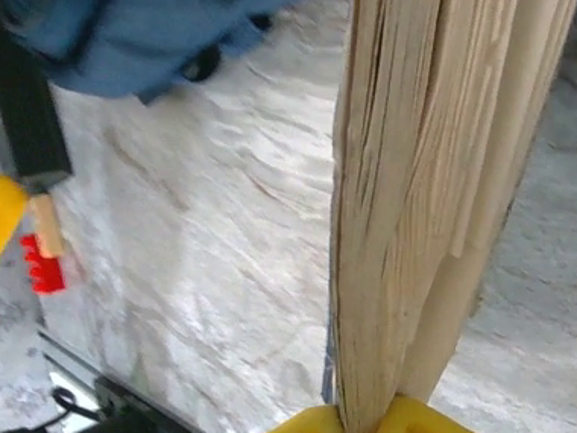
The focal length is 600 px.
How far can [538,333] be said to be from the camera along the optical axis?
0.626 ft

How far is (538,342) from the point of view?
19.2cm

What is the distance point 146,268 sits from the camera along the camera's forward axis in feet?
1.477

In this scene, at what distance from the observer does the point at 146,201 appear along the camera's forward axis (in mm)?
422

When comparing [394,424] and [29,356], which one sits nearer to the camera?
[394,424]

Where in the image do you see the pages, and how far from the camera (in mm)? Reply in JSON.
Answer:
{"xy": [457, 76], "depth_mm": 69}

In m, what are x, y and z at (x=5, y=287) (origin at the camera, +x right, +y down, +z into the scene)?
(-0.341, 0.086, 0.758)

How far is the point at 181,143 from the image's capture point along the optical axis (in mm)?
361

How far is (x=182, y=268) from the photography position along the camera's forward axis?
39.9cm

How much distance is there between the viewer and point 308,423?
0.085 metres

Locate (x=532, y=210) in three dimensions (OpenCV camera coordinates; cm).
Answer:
(7.8, -0.2, 18.2)

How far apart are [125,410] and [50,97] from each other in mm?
277

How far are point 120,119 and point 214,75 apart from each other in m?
0.136

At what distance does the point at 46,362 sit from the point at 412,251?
0.796 metres

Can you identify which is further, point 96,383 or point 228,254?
point 96,383

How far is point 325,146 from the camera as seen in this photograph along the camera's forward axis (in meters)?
0.255

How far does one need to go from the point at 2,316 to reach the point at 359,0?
2.590ft

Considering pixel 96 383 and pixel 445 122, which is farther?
pixel 96 383
